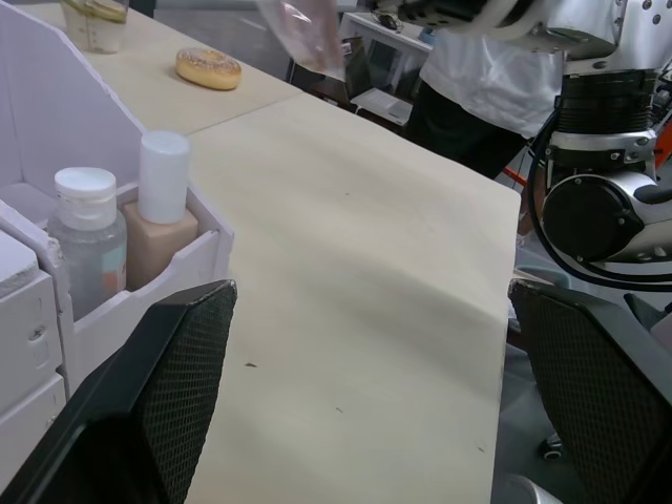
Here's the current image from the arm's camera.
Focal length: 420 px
Between the doughnut at 208,69 and point 369,219, what's the distance? Measure in cm. Answer: 32.6 cm
Estimate depth: point 563,410. Measure in cm. Answer: 7.7 cm
Estimate the distance between the camera and the doughnut at 208,69. Measure in cm. Answer: 56.4 cm
For this image, is the camera closer to point 148,175 or not, when compared with point 491,442? Answer yes or no. Answer: Yes
